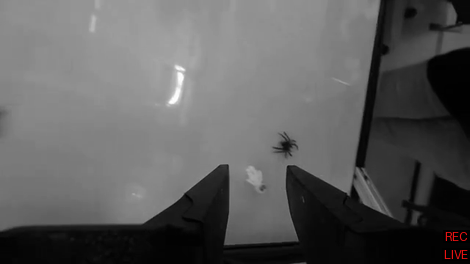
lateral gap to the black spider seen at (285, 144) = 5.0 cm to the right
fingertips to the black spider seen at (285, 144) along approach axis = 18.1 cm
